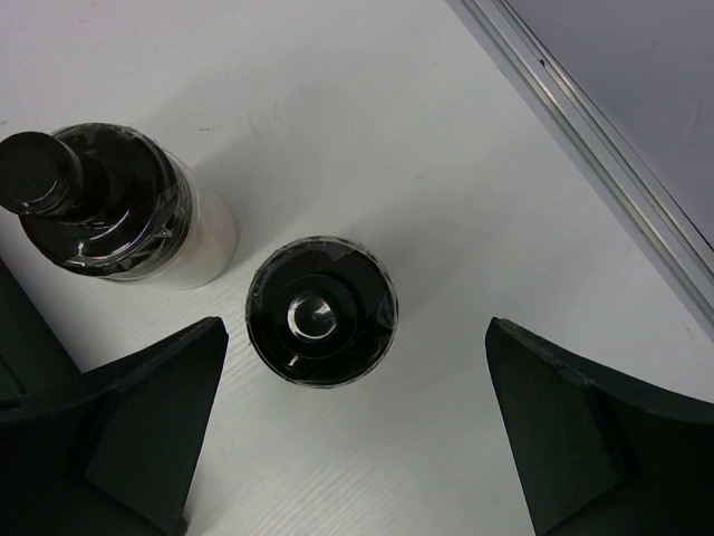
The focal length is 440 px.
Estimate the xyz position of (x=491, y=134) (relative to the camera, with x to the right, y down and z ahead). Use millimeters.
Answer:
(90, -86, 285)

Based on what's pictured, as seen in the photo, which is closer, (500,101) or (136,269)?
(136,269)

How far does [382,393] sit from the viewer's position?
0.27 metres

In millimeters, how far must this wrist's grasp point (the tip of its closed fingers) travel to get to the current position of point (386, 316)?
19

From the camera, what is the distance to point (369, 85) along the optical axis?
0.926 feet

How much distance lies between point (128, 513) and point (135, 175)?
0.362 ft

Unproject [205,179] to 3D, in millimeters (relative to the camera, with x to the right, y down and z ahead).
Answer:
(-91, -54, 270)

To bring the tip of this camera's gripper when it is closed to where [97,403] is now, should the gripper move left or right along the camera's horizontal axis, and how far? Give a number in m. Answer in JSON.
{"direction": "left", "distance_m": 0.047}

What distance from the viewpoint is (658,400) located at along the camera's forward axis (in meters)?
0.07

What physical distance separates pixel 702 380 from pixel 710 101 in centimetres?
17.7

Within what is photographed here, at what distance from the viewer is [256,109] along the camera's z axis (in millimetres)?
276

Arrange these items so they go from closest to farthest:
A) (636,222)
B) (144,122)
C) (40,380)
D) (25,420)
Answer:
1. (25,420)
2. (40,380)
3. (144,122)
4. (636,222)

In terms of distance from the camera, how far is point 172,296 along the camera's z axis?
0.864 feet

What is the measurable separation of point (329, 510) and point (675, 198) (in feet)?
1.04

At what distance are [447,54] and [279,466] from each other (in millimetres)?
281

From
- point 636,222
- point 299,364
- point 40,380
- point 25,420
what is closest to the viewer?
point 25,420

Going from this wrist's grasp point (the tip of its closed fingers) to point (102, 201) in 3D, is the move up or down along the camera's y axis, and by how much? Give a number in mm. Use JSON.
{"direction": "up", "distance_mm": 42}

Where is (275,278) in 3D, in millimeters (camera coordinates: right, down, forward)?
(-28, 4, 158)

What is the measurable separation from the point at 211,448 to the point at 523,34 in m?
0.35

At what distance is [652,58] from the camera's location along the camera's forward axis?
28.4cm

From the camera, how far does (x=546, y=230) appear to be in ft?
0.93

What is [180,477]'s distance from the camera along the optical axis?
11.4 cm

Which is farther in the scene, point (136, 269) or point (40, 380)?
point (40, 380)

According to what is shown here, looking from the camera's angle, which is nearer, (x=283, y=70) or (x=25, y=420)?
(x=25, y=420)

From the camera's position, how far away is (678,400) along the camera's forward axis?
0.249 ft

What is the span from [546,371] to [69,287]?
0.27m

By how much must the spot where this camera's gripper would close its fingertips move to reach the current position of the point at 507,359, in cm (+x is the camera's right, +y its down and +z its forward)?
(4.4, 0.6, -2.3)
